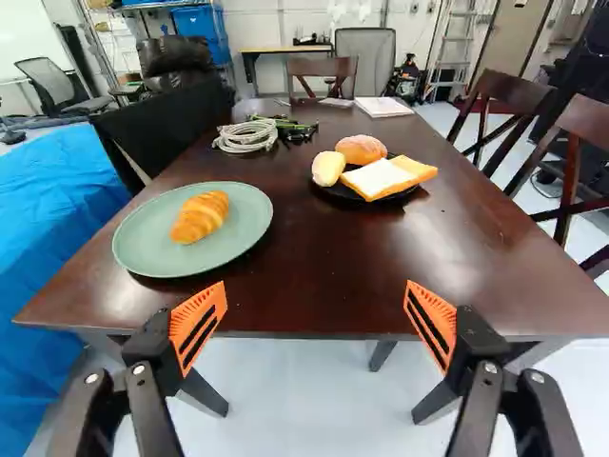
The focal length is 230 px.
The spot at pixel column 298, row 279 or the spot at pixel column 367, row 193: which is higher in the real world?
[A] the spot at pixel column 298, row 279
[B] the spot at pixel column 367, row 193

[B]

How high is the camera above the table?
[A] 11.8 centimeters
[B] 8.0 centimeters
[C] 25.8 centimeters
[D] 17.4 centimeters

[C]

